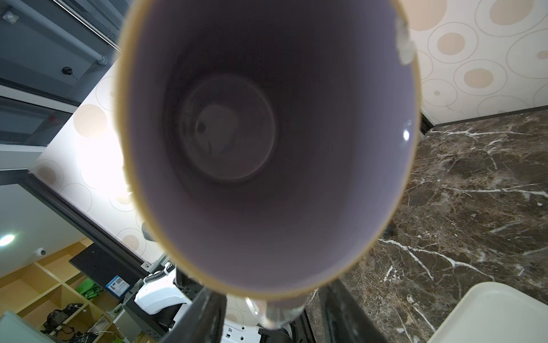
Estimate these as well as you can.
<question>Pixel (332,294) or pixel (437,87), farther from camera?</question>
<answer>pixel (437,87)</answer>
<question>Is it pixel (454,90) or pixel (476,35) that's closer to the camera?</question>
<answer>pixel (476,35)</answer>
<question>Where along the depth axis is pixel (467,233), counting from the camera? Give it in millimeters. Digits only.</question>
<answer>371</answer>
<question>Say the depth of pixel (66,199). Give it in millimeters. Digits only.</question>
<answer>634</answer>
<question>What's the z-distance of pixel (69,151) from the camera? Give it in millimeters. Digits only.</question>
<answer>625</answer>
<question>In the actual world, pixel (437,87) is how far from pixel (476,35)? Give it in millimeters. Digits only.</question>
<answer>169</answer>
